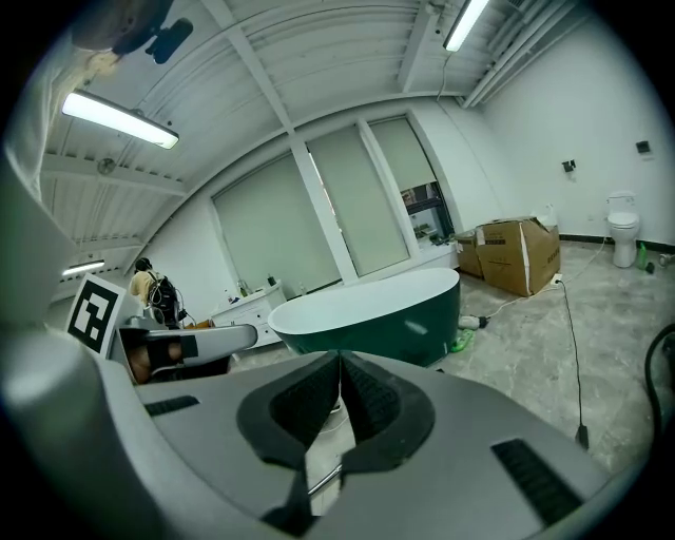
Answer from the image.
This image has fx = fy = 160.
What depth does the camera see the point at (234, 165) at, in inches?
78.3 in.
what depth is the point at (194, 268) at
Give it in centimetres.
Looks like 223.0 cm.
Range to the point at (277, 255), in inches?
91.7 in or so.
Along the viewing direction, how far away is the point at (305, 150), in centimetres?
Approximately 200.9 cm.
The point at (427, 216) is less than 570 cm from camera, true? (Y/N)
Y
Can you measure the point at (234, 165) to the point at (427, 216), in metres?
Approximately 3.215 m.
